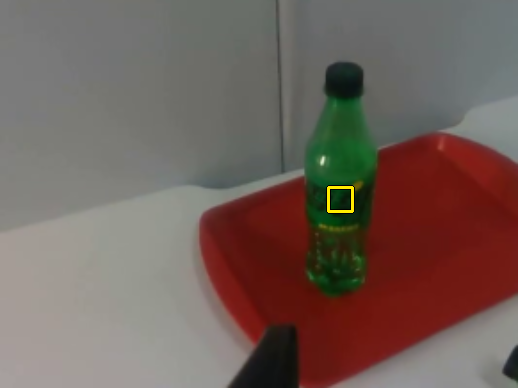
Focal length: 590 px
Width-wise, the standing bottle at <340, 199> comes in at 6cm.
